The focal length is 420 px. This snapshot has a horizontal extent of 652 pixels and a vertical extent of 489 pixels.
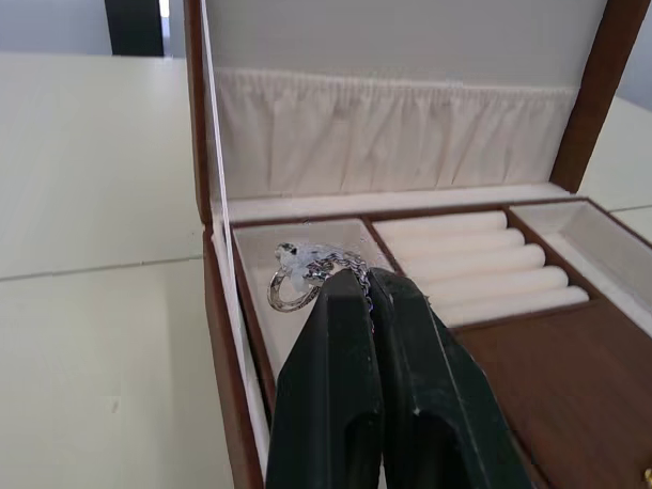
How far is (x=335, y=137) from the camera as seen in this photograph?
0.205 m

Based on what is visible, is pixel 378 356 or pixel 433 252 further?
pixel 433 252

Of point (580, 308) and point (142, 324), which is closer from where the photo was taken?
point (580, 308)

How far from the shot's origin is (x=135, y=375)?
0.595 ft

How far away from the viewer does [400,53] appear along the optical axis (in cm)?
20.0

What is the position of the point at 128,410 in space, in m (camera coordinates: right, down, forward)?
(-0.079, 0.067, 0.169)

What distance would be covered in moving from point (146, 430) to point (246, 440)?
7.3 cm

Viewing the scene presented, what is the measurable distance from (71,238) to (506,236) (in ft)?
0.785

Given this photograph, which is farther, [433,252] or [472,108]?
[472,108]

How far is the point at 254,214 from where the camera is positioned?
0.195 m

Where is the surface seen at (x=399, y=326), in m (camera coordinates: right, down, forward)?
(0.012, 0.014, 0.071)

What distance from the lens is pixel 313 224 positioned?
186 mm

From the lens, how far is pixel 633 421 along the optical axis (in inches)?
5.00

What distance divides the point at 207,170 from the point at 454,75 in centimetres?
13.3

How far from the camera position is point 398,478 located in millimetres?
64

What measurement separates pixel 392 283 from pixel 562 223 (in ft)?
0.666

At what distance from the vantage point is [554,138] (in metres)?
0.255
